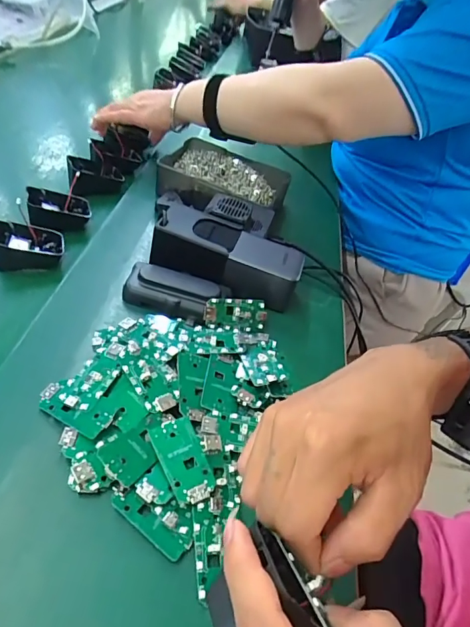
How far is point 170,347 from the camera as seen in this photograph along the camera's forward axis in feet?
1.247

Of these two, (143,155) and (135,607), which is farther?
(143,155)

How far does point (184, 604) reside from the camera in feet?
0.856

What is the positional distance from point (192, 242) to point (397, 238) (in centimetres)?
40.0

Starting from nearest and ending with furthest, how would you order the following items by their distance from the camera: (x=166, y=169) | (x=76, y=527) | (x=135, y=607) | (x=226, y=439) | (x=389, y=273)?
(x=135, y=607) → (x=76, y=527) → (x=226, y=439) → (x=166, y=169) → (x=389, y=273)

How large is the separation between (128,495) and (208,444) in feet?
0.213

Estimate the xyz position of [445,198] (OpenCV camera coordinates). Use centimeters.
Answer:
(32.2, -17.5, 66.2)

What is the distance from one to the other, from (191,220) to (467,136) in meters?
0.412

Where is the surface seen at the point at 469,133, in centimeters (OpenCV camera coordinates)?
(31.9, -24.5, 58.8)

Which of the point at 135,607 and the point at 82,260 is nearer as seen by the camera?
the point at 135,607

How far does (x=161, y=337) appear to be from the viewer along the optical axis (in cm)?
39.1

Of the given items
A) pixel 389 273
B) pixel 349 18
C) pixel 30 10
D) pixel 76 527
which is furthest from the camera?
pixel 349 18

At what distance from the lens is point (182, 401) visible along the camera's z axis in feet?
1.145

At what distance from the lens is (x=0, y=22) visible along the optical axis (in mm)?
1106

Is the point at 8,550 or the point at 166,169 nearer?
the point at 8,550

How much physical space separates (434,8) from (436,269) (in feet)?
1.194

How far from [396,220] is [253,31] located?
75.6cm

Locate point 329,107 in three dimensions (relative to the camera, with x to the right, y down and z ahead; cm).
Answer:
(11.6, -25.1, 53.0)

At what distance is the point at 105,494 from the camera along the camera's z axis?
0.300 metres

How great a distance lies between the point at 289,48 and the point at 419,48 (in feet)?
1.691

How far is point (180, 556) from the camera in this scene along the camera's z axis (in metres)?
0.278

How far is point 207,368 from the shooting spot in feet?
1.249

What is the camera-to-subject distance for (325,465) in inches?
7.70
